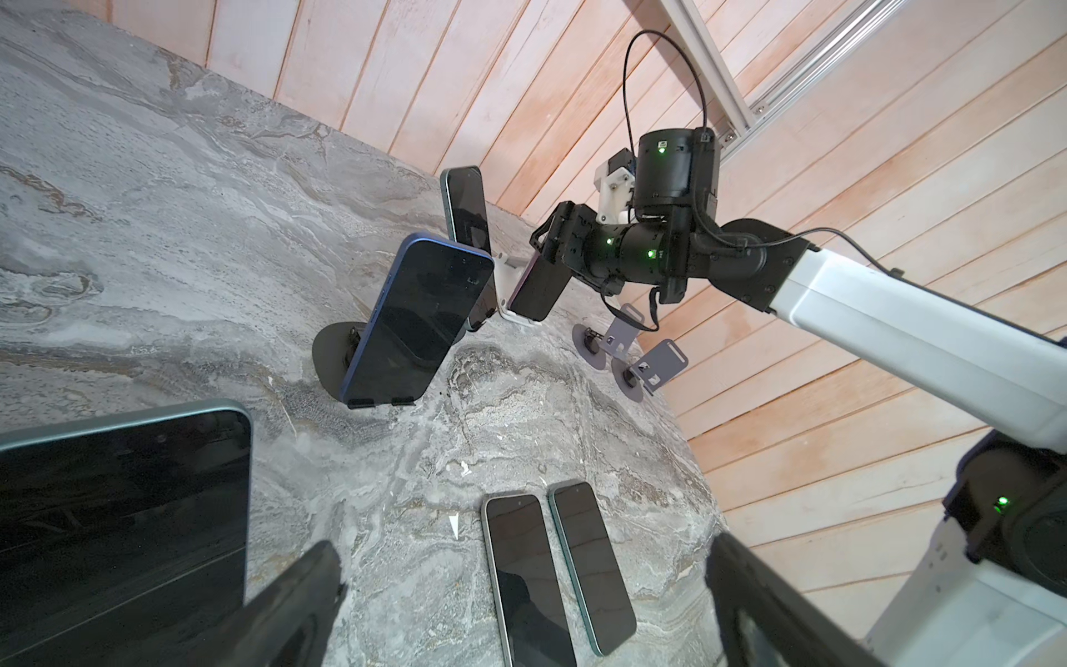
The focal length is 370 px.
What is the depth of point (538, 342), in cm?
55.2
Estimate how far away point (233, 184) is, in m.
0.35
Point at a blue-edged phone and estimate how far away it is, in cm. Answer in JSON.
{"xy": [439, 276], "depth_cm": 25.2}
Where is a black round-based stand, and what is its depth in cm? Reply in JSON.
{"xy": [335, 343], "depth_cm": 33.7}
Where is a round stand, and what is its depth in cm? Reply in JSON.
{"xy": [598, 359], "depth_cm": 64.8}
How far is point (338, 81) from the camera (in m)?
0.47
